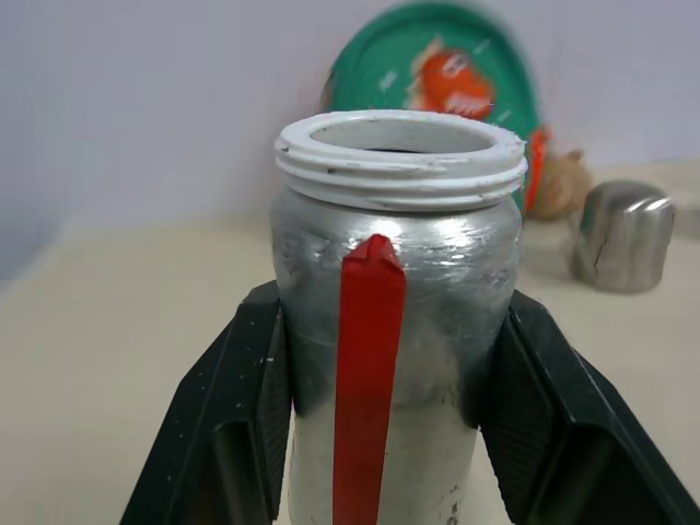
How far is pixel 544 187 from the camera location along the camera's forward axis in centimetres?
53.4

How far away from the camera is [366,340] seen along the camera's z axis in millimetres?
65

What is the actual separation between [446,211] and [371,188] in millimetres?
12

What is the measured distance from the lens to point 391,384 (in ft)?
0.223

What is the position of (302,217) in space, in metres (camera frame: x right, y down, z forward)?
(-0.007, -0.007, 0.068)

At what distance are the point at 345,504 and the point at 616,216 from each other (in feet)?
1.278

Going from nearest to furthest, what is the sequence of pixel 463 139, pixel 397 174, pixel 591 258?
pixel 397 174 < pixel 463 139 < pixel 591 258

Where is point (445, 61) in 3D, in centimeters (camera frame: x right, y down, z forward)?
(10.7, -22.5, 47.9)

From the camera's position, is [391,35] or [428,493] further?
[391,35]

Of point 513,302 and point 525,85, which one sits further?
point 525,85

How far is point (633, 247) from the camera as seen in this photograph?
14.79 inches

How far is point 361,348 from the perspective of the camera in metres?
0.066

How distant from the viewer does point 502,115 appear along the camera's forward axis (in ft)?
1.605

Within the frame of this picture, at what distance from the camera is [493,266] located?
0.216 feet

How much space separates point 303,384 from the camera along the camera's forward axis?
0.077 metres

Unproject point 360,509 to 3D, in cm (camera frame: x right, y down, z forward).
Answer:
(0.2, 4.6, 7.9)

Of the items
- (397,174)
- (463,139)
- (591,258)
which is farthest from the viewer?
(591,258)

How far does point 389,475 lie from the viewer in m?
0.077

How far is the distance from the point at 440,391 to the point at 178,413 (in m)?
0.040

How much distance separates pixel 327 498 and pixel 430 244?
0.056m

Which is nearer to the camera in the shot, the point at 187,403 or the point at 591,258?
the point at 187,403

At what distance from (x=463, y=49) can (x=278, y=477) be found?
0.514 meters

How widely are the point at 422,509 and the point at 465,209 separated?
5.8 centimetres
